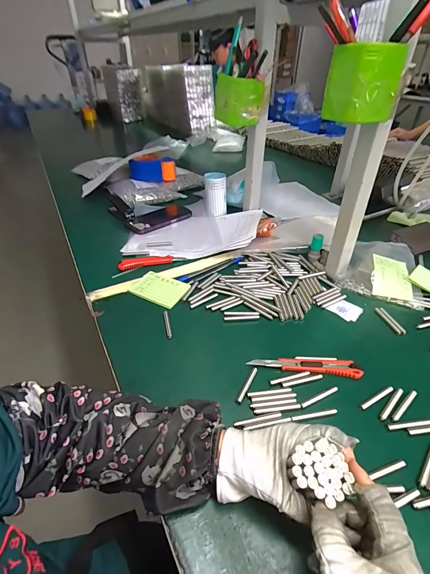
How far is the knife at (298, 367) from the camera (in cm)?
43.2
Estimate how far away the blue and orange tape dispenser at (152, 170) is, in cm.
93.1
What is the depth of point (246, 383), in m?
0.406
